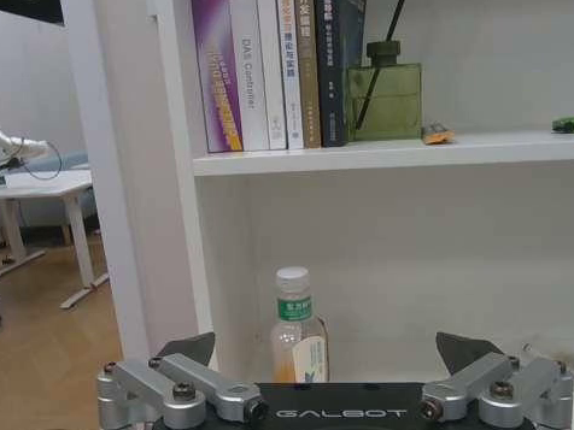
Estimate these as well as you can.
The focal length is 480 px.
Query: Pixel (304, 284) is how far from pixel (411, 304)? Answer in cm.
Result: approx 29 centimetres
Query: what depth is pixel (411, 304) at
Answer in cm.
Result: 77 centimetres, roughly.
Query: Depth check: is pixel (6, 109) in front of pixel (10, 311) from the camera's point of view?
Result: nope
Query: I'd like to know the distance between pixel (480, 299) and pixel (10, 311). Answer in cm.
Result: My estimate is 300 centimetres.
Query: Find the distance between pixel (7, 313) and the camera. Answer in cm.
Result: 289 centimetres, roughly.
